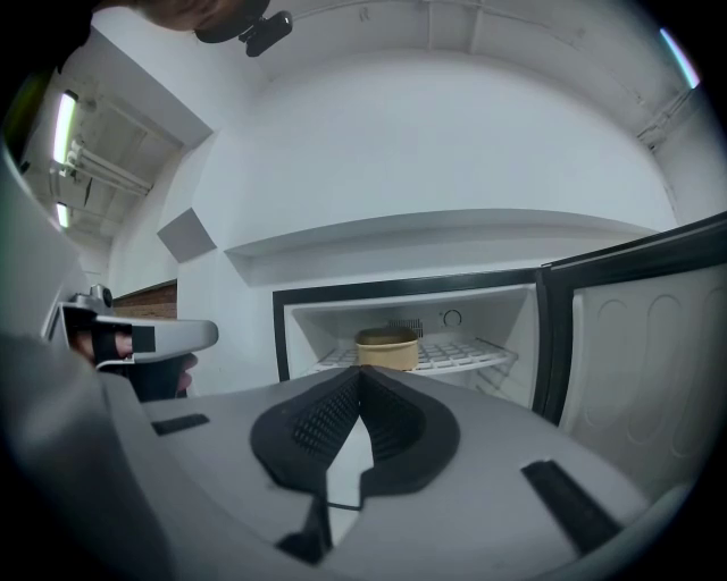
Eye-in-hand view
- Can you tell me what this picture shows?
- A wide-angle view over a gray and black gripper faces an open fridge or freezer with a tan container on its wire rack, in a white room.
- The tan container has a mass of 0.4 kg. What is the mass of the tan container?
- 0.4 kg
- Looking at this photo, what's the depth of the spot at pixel (287, 135)? Round it. Reply in plain English.
- About 25 inches.
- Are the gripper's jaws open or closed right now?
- The gripper's jaws look closed, with their tips meeting.
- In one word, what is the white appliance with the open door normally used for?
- Cooling
- The spot at pixel (394, 325) and the round tan container seen at (387, 348): which is further from the camera? Reply in plain English.
- The spot at pixel (394, 325), I'd say.
